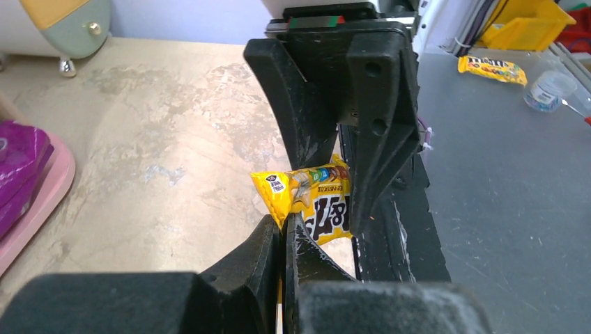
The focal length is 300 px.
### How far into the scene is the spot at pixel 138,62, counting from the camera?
57.7 cm

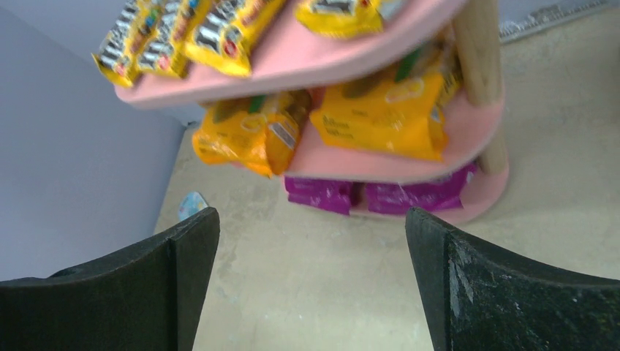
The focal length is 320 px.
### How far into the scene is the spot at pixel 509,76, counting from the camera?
50.3 cm

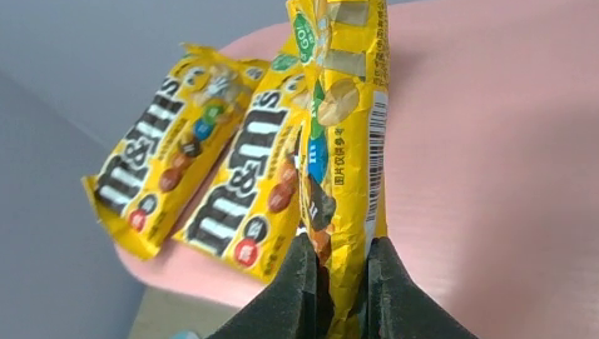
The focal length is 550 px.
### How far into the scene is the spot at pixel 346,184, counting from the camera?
12.0 cm

